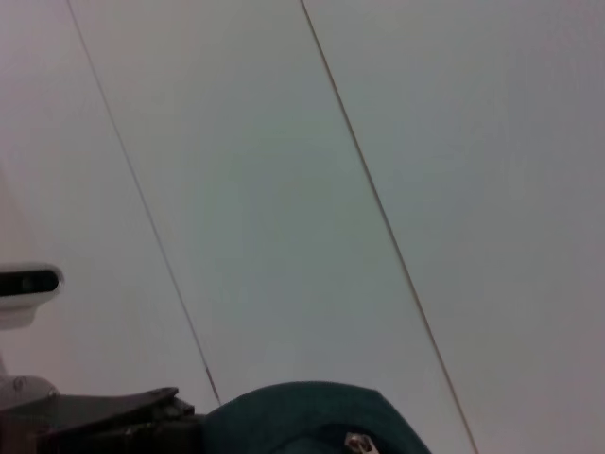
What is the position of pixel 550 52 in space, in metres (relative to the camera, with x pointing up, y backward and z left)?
(0.128, -0.418, -0.175)

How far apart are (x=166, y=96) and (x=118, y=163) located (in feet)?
0.477

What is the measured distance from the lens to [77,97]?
0.810 m

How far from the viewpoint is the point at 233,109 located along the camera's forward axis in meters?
0.626

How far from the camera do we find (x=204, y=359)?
75.6 cm

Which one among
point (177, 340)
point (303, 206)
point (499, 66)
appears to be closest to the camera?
point (499, 66)

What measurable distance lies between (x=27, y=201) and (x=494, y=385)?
0.803m

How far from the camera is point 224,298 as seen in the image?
0.705 meters

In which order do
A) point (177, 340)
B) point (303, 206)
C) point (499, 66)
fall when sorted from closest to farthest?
point (499, 66) → point (303, 206) → point (177, 340)

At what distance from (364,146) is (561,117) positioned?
0.173 meters

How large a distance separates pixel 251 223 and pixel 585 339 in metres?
0.355

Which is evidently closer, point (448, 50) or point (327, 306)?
point (448, 50)

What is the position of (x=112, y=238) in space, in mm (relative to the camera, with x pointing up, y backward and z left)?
(-14, -831, 283)

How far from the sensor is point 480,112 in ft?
1.507

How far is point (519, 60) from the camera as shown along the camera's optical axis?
0.433 m

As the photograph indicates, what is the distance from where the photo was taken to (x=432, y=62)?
476 mm

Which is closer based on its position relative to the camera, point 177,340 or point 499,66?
point 499,66

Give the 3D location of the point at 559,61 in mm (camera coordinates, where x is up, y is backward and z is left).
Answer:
(121, -416, -180)

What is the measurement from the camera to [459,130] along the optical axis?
1.553 ft

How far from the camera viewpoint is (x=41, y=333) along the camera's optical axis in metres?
1.037

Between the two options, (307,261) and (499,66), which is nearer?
(499,66)

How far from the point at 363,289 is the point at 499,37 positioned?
26.0 centimetres
